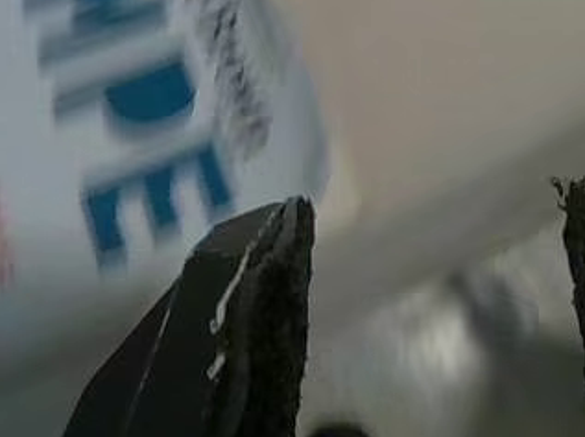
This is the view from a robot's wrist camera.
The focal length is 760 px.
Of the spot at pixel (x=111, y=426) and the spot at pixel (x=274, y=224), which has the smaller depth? the spot at pixel (x=111, y=426)
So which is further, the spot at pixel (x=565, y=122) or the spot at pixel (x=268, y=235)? the spot at pixel (x=565, y=122)
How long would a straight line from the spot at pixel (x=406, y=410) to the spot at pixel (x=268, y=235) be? about 61.0 centimeters
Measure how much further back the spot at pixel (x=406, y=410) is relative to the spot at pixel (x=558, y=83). about 42.9 centimeters
